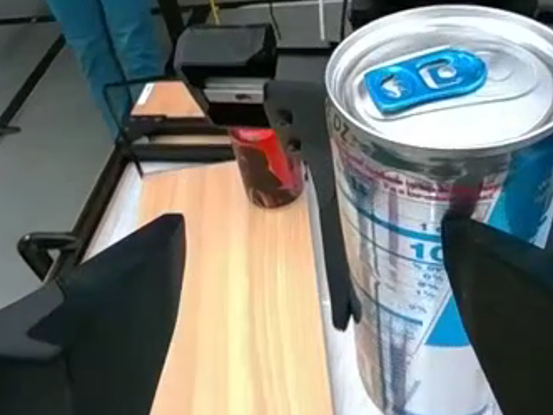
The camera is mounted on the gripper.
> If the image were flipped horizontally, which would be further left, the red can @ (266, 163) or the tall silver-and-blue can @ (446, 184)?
The tall silver-and-blue can
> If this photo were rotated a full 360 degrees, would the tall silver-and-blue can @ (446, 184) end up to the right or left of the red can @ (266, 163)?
Right
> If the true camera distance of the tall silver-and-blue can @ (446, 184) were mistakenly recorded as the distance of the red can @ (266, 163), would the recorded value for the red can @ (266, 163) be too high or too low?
Too low
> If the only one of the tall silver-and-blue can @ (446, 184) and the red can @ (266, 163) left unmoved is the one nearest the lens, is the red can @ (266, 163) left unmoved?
No
